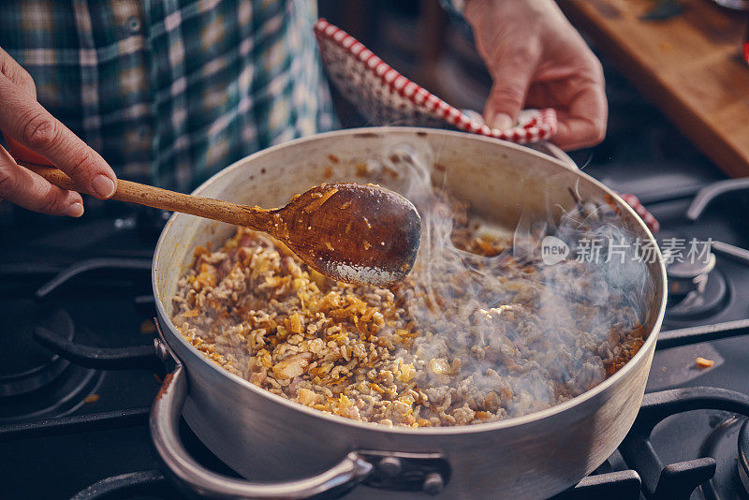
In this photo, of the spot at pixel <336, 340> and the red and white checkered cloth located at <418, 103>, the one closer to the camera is the spot at pixel <336, 340>.
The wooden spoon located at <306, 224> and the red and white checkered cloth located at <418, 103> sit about 0.147m from each other.
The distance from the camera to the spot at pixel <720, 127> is 0.699m.
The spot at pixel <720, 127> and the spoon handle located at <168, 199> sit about 0.437m from each other.
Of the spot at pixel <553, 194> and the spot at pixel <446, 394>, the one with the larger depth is the spot at pixel <553, 194>.
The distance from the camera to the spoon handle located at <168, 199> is 0.490m.
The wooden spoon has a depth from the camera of 0.512m.
